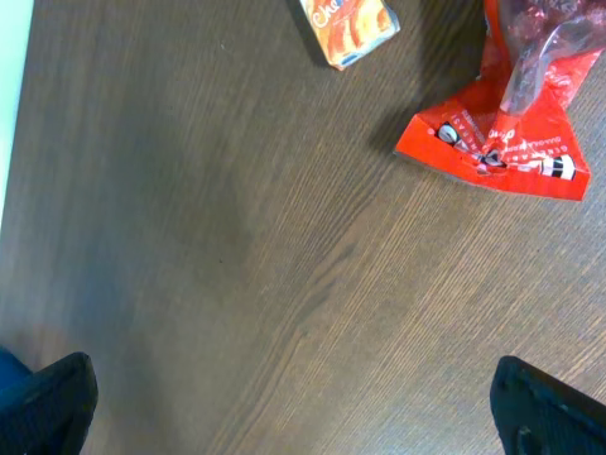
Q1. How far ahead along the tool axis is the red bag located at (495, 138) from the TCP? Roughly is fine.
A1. Approx. 0.17 m.

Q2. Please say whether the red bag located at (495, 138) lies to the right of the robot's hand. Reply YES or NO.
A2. YES.

